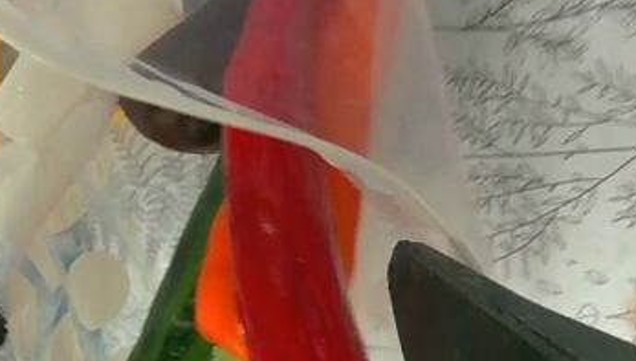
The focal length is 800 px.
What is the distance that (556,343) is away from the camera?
101 mm

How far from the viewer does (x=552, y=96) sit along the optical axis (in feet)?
0.917

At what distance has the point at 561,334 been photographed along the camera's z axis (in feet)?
0.344

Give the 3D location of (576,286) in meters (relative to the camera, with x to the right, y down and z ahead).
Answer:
(0.083, 0.035, 0.280)

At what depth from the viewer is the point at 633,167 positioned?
0.879 ft

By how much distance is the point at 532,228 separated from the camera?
0.941ft

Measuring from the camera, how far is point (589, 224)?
0.277 metres

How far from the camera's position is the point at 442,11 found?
29.8 cm

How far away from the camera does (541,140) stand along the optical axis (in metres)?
0.283

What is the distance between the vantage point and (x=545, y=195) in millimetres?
284
